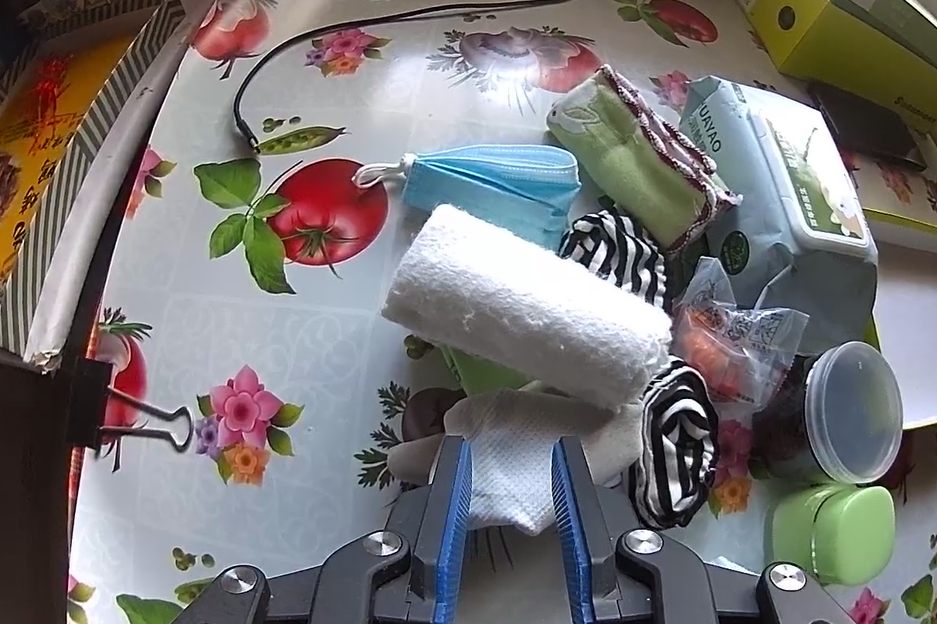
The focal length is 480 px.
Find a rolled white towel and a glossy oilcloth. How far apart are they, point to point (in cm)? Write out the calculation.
Rolled white towel: pixel (526, 308), depth ≈ 16.5 cm
Glossy oilcloth: pixel (325, 68), depth ≈ 27.0 cm
Gap across the image ≈ 21.3 cm
Depth gap = 27.0 - 16.5 = 10.5 cm
Straight-line distance = √(gap across the image² + depth gap²) = √(21.3² + 10.5²) = 23.7 cm
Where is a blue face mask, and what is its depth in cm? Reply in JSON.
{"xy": [495, 184], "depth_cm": 22.6}
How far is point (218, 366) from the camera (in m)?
0.21
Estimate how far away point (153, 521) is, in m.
0.18
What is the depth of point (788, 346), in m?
0.21
